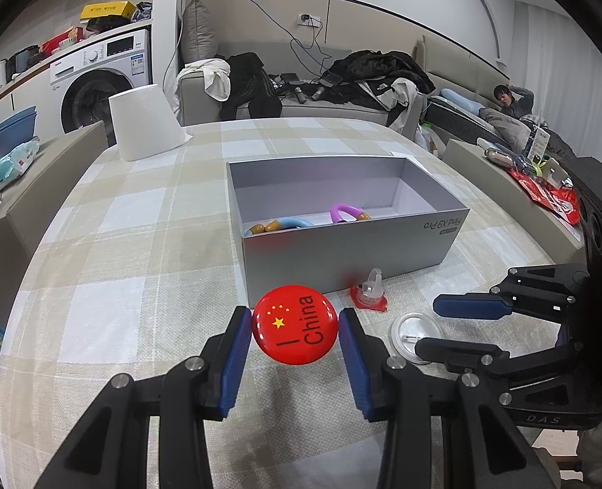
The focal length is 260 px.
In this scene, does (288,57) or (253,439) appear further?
(288,57)

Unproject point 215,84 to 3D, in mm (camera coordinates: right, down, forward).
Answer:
(-360, -692, 896)

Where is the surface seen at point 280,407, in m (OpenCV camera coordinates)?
(-0.010, 0.089, 0.120)

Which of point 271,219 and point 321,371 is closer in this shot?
point 321,371

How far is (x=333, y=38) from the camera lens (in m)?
1.433

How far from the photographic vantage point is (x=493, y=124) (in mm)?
1330

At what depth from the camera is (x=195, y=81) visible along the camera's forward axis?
0.864 m

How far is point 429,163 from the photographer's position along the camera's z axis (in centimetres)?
43.1

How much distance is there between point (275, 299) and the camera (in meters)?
0.125

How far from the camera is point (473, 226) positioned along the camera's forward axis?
0.281 metres

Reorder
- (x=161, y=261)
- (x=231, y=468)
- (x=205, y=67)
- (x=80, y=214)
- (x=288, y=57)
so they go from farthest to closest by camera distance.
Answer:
(x=288, y=57) → (x=205, y=67) → (x=80, y=214) → (x=161, y=261) → (x=231, y=468)

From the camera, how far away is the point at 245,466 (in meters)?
0.091

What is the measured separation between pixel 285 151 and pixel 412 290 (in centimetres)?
28.8

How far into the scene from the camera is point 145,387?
62mm

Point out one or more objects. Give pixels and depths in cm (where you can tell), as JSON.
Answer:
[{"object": "purple ring", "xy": [348, 210]}, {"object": "white paper roll", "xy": [143, 121], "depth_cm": 31.7}, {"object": "grey open box", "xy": [356, 252], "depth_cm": 16.3}, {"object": "checked tablecloth", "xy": [126, 284], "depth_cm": 16.8}]

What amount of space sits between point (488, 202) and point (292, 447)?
44.7 centimetres

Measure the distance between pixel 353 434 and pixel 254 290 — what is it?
0.347 ft

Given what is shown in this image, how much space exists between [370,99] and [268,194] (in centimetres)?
136.0
